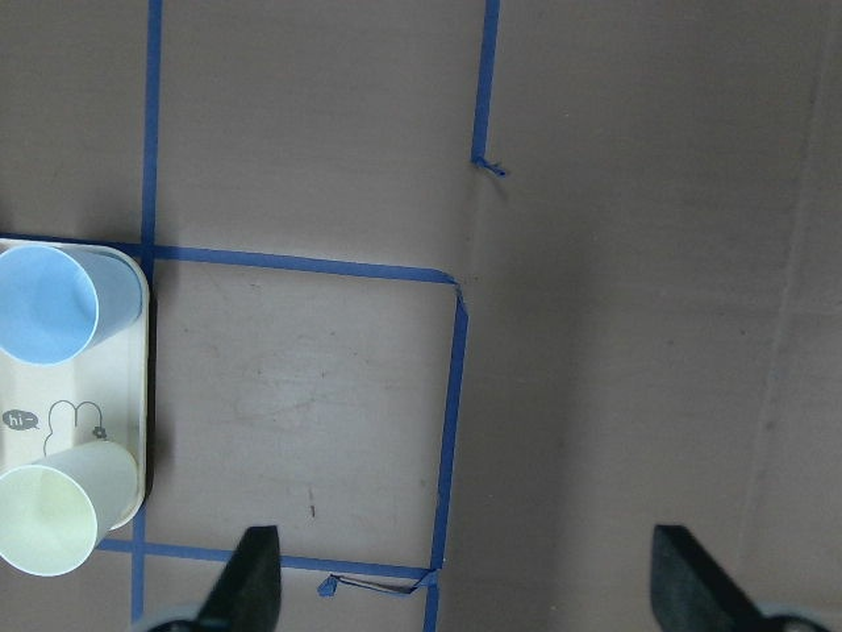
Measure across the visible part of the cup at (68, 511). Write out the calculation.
Physical span ≈ 7.3 cm
Edge pixels: (50, 456), (85, 560)
Apparent span = √((85 - 50)² + (560 - 456)²) = 110 px
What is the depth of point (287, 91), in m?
0.440
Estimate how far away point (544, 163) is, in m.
0.444
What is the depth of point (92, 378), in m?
0.472
